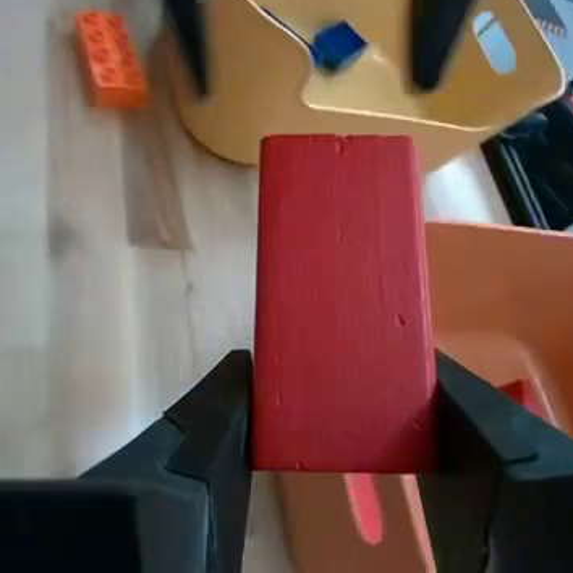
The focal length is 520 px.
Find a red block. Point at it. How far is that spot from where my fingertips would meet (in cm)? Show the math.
Where the fingertips would meet: pixel (313, 376), depth ≈ 10.9 cm
Red block: pixel (334, 298), depth ≈ 8.9 cm
Ahead = object depth - fingertip depth = 8.9 - 10.9 = -2.0 cm
Right of the fingertips ≈ 0.2 cm
Down from the fingertips ≈ -1.7 cm
Straight-line distance = √(ahead² + right² + down²) = √((-2.0)² + 0.2² + (-1.7)²) = 2.6 cm
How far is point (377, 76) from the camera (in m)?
0.488
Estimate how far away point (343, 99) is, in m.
0.448
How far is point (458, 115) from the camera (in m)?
0.444
